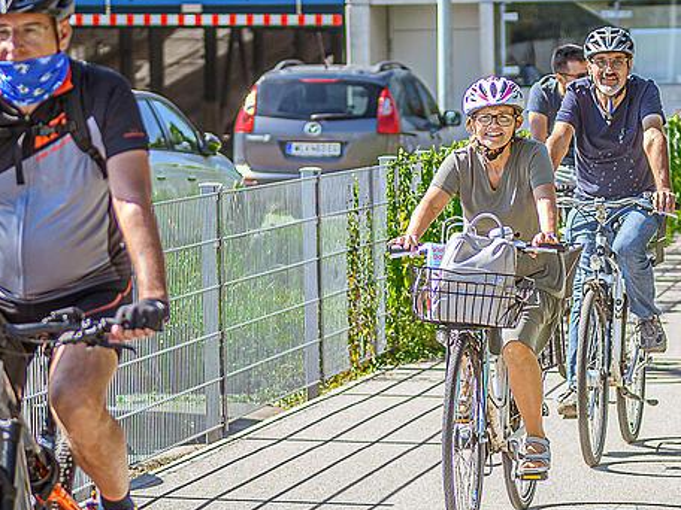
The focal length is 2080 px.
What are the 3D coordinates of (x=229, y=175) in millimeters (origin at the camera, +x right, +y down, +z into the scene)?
(-1019, -735, 19260)

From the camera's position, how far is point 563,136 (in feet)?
29.6

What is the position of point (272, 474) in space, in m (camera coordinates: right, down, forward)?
(-0.27, 0.88, 8.41)

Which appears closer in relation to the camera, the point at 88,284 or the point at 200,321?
the point at 88,284

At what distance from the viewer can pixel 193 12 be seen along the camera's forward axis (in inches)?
1394

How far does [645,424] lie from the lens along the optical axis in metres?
9.54

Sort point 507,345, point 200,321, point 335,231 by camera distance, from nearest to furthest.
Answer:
point 507,345, point 200,321, point 335,231

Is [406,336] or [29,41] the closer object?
[29,41]

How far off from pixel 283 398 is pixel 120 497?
5.29 metres

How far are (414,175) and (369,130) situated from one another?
494 inches

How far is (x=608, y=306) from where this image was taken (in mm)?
8572

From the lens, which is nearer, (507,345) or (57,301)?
(57,301)

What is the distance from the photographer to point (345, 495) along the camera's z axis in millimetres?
7980

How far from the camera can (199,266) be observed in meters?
8.99

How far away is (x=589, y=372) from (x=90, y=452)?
384cm

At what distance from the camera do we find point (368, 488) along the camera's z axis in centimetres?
813

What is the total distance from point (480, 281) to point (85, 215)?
7.74 ft

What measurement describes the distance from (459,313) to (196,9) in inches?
1136

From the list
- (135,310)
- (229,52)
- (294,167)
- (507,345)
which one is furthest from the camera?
(229,52)

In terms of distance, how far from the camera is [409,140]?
24881mm

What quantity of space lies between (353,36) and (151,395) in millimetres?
27199

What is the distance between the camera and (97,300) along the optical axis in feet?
16.3

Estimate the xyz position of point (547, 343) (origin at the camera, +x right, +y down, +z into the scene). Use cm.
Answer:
(77, 33, 773)
